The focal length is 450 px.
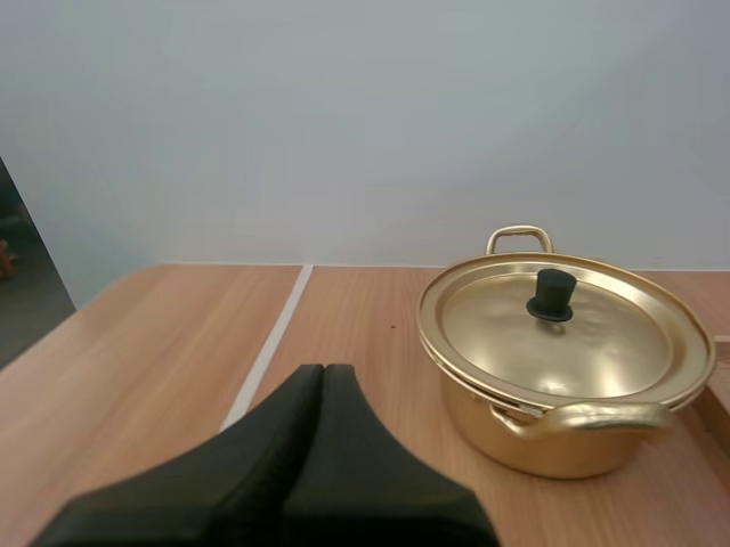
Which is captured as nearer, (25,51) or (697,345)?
(697,345)

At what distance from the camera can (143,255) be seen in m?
0.54

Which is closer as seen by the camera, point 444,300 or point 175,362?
point 444,300

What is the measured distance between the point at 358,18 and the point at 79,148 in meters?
0.33

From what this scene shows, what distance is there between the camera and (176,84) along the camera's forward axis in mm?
431

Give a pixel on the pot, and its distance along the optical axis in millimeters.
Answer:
(565, 365), 238 millimeters

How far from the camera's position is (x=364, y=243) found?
1.630ft

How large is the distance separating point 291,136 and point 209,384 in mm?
251

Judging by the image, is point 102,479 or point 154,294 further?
point 154,294

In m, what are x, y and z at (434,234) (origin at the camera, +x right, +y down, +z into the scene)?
(0.066, -0.042, 0.482)

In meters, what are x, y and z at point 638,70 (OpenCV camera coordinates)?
(0.232, -0.178, 0.384)

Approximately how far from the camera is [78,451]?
28.5 centimetres

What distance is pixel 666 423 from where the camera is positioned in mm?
186

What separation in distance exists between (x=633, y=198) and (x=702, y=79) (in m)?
0.11

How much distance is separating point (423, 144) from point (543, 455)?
0.992ft

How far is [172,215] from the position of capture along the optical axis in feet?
1.66

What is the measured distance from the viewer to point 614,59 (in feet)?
1.25

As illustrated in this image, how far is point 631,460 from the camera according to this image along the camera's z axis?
26.7 centimetres
